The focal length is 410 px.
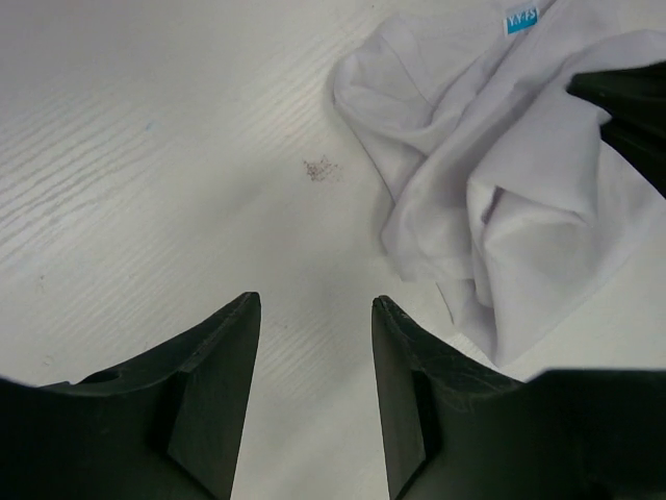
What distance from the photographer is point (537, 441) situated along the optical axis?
37 millimetres

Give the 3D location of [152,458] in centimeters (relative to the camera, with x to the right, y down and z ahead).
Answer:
(-2.8, 3.2, 6.3)

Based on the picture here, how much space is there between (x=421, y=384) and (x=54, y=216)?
18.7cm

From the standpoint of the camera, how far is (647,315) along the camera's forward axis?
1.178ft

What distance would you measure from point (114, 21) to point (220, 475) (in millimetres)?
193

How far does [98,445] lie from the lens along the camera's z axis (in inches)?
2.10

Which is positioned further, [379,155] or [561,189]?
[379,155]

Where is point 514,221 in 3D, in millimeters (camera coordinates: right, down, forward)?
(95, -18, 206)

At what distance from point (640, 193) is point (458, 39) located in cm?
15.2

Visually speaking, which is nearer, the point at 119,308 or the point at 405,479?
the point at 405,479

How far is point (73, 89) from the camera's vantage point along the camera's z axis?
179 millimetres

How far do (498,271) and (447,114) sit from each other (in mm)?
94

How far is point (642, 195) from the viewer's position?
0.26 m

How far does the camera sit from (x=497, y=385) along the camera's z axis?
2.63 inches

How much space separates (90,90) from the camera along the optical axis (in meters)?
0.18

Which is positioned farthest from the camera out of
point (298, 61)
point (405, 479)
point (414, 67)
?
point (414, 67)

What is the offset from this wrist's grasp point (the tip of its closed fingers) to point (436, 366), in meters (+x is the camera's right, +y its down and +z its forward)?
(0.027, 0.005, -0.068)

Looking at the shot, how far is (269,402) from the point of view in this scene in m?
0.24

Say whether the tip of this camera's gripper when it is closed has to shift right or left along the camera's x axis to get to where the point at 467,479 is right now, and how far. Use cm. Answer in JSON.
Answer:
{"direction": "right", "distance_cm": 2.4}

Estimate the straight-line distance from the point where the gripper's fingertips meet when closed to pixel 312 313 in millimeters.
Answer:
91

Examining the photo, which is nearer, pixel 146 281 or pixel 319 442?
pixel 146 281

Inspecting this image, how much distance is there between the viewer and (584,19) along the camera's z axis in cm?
25.2

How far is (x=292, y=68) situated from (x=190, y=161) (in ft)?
0.24

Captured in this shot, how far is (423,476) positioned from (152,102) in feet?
0.63

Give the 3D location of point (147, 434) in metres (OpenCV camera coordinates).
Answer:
(-0.027, 0.027, 0.060)

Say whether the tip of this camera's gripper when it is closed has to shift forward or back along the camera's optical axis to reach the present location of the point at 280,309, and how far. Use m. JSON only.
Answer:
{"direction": "forward", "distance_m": 0.082}

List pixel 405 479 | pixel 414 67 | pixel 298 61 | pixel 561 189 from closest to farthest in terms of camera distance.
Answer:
1. pixel 405 479
2. pixel 561 189
3. pixel 298 61
4. pixel 414 67
